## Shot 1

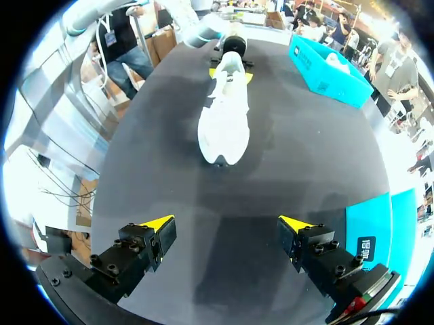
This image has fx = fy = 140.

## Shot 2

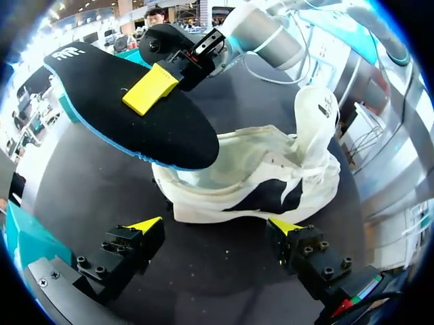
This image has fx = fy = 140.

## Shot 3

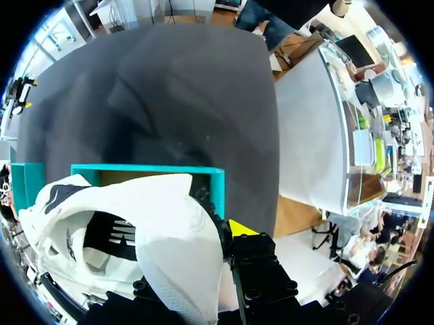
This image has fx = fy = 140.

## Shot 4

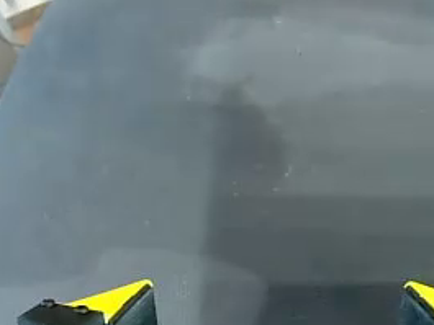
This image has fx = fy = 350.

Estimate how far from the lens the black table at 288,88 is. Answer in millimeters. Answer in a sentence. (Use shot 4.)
It's 314 mm away.
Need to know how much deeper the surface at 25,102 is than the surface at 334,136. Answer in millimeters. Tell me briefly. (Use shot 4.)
Around 79 mm deeper.
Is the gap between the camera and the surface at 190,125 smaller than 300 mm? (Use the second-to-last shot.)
no
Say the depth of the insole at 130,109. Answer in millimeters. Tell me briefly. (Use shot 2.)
Approximately 82 mm.
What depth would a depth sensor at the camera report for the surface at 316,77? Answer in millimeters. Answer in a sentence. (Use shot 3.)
That's 626 mm.
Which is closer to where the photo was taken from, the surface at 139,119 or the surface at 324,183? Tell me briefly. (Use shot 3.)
The surface at 139,119, by the look of it.
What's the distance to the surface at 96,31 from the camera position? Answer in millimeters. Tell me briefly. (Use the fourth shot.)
391 mm or so.
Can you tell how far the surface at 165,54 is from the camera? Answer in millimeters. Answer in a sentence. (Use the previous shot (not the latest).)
It's about 382 mm away.
